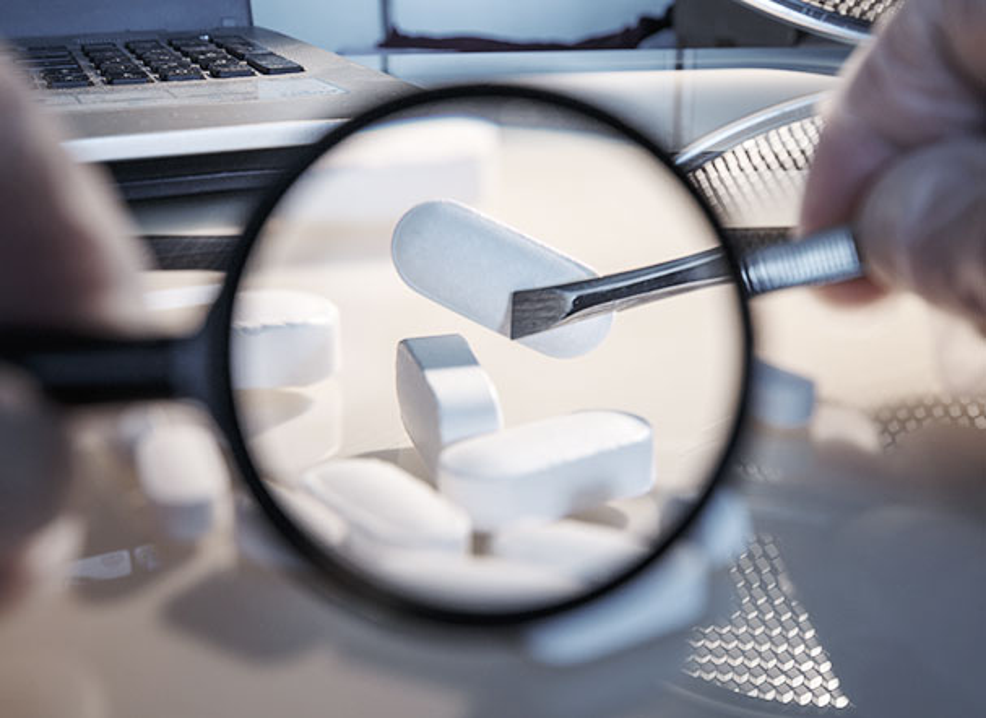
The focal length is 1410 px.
the magnifying glass lens @ <450, 374> depth from viewpoint: 21.9 cm
camera depth of the black lens rim @ <237, 445>: 16.7 cm
the spot at pixel <468, 263> camera depth: 22.9 cm
the spot at pixel <26, 507> depth from viewpoint: 17.2 cm
the spot at pixel <161, 535> distance from viewpoint: 19.2 cm
spatial distance the black lens rim @ <237, 445> to the magnifying glass lens @ <450, 374>: 5.8 cm
the spot at pixel <655, 389> observed depth: 23.9 cm
direct distance the spot at pixel <161, 535>–the spot at pixel <655, 389>: 8.9 cm
